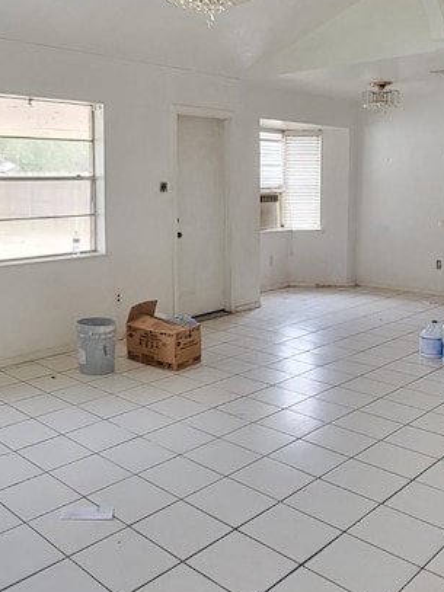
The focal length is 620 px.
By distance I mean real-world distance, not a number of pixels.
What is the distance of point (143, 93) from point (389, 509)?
392cm

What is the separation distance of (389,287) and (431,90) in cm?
254

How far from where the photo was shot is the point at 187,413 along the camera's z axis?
399cm

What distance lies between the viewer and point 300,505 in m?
2.97

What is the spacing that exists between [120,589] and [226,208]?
4693 millimetres

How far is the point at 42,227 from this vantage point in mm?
4921

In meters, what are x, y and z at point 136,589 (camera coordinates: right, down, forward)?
(-0.32, 1.05, 2.32)

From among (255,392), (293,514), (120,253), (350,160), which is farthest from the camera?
(350,160)

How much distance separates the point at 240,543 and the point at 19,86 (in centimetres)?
352

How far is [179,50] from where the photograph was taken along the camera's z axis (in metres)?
5.32

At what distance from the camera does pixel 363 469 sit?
132 inches

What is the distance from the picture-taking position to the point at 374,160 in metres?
8.32

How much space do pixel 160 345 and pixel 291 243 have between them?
411 centimetres

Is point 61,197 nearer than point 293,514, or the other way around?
point 293,514

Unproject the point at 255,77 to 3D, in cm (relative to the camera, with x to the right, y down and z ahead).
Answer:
(34, -229, 632)

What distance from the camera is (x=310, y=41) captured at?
5.77m

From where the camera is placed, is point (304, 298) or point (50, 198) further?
point (304, 298)

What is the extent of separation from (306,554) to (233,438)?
1103 mm

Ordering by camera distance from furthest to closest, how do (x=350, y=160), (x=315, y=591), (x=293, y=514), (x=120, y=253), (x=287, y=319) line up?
(x=350, y=160)
(x=287, y=319)
(x=120, y=253)
(x=293, y=514)
(x=315, y=591)

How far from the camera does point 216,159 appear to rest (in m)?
6.43

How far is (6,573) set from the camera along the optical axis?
235cm

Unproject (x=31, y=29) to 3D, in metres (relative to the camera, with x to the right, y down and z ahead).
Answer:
(-1.41, -1.98, 4.25)

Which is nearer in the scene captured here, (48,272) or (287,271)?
(48,272)
